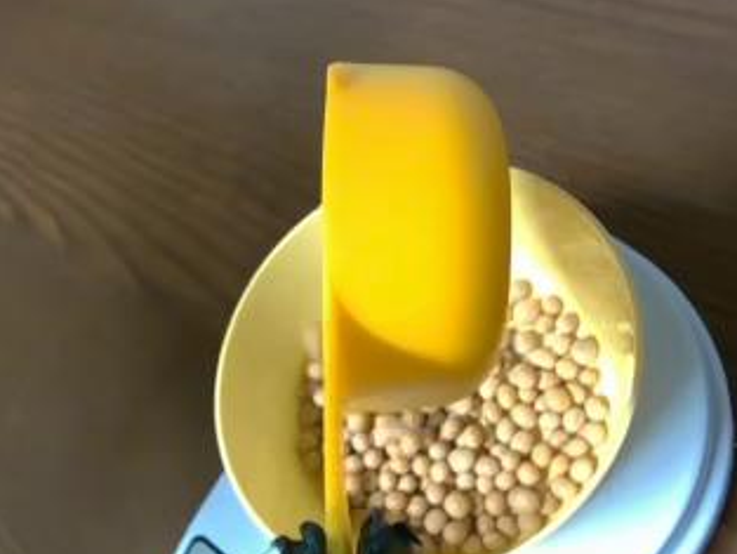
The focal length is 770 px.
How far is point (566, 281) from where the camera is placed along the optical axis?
0.228 m

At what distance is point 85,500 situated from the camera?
33.3 cm

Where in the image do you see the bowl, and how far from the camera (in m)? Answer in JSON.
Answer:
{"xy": [257, 354], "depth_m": 0.234}

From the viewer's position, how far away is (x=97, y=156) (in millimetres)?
449

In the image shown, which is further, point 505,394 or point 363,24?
point 363,24

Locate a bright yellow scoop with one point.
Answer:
(408,236)

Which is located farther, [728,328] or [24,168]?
[24,168]

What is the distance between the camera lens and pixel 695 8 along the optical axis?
12.54 inches

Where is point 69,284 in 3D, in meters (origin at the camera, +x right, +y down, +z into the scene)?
(-0.163, 0.004, 0.407)

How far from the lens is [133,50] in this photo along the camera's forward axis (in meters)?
0.485

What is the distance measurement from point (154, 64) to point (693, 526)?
1.287ft

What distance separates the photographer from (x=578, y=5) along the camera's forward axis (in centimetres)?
34.5

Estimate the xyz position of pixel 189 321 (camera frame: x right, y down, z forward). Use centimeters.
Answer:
(-8.5, 2.1, 35.6)

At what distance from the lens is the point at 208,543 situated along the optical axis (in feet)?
0.890

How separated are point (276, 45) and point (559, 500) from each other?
303 millimetres

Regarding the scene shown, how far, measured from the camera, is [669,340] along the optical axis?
8.71 inches

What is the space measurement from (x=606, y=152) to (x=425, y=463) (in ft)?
0.495

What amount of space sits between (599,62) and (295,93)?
0.151 meters

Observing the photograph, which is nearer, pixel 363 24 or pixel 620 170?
pixel 620 170
